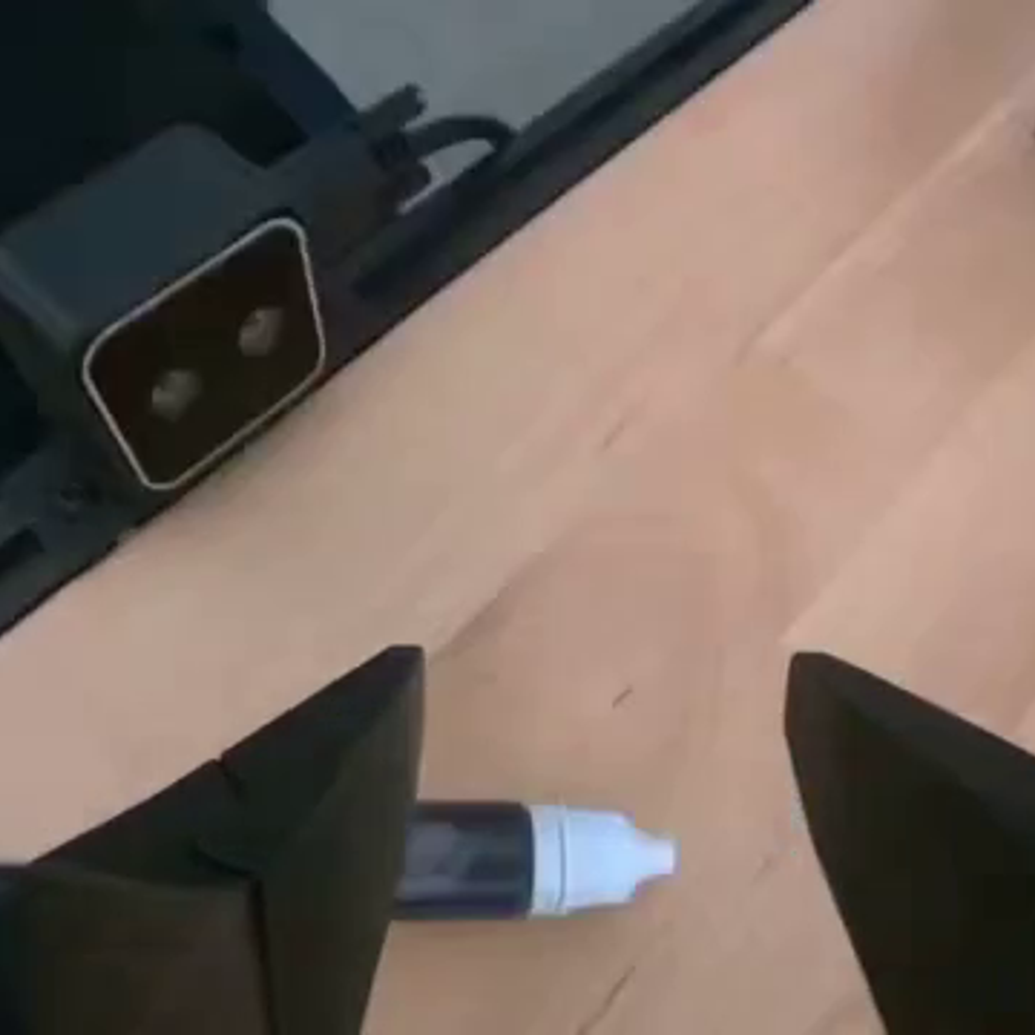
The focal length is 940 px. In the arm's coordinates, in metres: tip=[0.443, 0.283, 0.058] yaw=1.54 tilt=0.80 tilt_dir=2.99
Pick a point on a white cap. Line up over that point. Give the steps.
White cap: at (541, 858)
Spot straight below the gripper: (550, 777)
Offset right in the picture ≈ -0.004 m
Offset up in the picture ≈ -0.016 m
Picture right, in the arm's axes = (cos(yaw), sin(yaw)) = (cos(1.54), sin(1.54)) = (0.031, 1.000)
Picture up, in the arm's axes = (-sin(yaw), cos(yaw)) = (-1.000, 0.031)
Move = offset right * picture right + offset up * picture up = -0.004 * (0.031, 1.000) + (-0.016) * (-1.000, 0.031) = (0.016, -0.004) m
Goal = tip + move = (0.443, 0.283) + (0.016, -0.004) = (0.459, 0.279) m
Distance to move = sqrt(0.016^2 + (-0.004)^2) = 0.016 m
Already lined up (within 0.02 m)? 0.016 < 0.02, so yes
